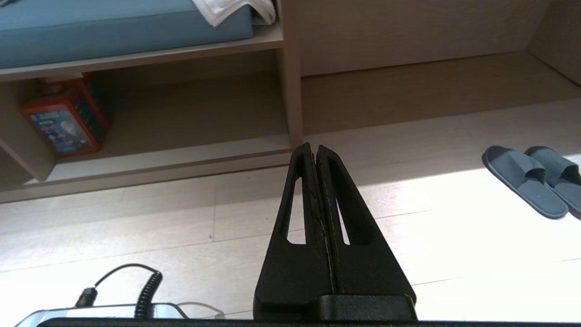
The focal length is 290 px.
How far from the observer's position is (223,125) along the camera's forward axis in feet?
3.39

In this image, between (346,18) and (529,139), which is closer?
(529,139)

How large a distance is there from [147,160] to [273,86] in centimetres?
54.3

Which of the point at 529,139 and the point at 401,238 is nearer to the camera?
the point at 401,238

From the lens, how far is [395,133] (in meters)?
1.07

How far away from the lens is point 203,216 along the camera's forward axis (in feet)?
2.87

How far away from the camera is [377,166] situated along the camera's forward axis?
0.97m

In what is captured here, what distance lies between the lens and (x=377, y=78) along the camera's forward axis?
4.287ft

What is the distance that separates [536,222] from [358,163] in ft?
1.68

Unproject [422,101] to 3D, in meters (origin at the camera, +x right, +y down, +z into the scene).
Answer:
(0.523, -0.254, 1.180)

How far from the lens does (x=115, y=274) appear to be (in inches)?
30.08

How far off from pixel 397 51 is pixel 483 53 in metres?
0.44

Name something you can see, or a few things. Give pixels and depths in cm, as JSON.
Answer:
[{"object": "slippers", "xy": [531, 179], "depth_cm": 87.4}, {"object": "shoe shelf", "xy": [190, 118], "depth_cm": 107.1}]

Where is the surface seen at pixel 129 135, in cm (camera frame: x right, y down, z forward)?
(-57.6, -10.2, 102.5)

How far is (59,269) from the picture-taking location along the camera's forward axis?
2.558 feet

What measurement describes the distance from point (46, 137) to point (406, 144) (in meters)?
1.18

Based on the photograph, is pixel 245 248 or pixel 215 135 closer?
pixel 245 248

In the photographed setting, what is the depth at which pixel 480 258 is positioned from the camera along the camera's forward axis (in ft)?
2.44
